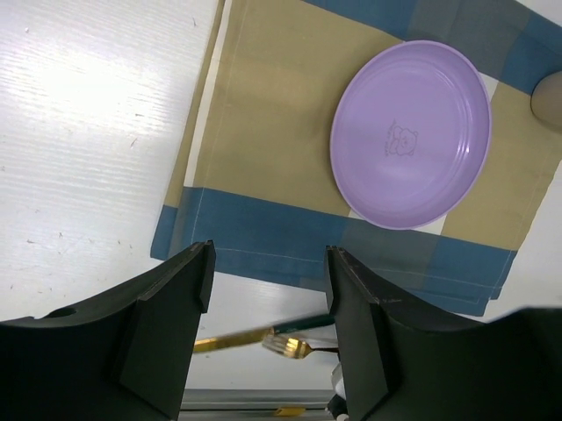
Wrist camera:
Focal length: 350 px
Looking at this frame, how far are the fingertips from the fork seen at (293,348)? [cm] Tell me briefly.
Estimated at 31.6 cm.
How far apart sideways are the gripper tips and the purple plate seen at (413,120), and in what direction? [cm] Answer in a sentence.
My estimate is 15.2 cm to the right.
Advance the TCP 10 cm along its approach direction: would it remain short of the purple plate?
yes
